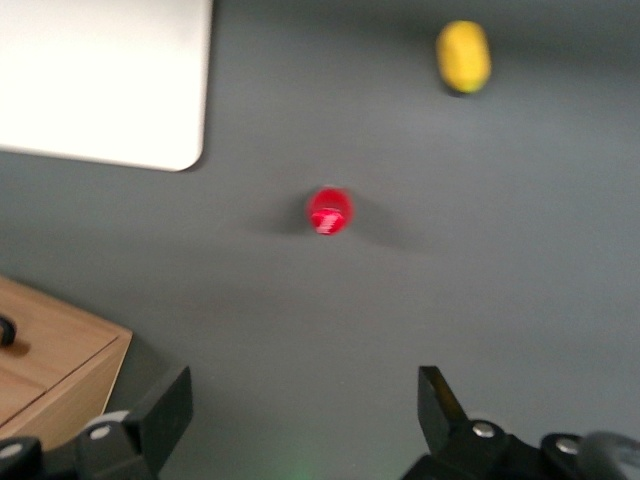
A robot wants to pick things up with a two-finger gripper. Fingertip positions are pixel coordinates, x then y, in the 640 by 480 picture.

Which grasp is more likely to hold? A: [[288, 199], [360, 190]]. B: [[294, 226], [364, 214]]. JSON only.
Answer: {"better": "B", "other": "slips"}

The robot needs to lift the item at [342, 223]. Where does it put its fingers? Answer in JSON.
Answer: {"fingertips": [[300, 198], [358, 231]]}

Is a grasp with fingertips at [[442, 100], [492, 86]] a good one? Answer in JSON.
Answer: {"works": false, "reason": "slips"}

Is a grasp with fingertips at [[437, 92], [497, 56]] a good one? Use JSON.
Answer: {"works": true}

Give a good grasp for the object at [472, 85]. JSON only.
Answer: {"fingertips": [[436, 64], [487, 52]]}

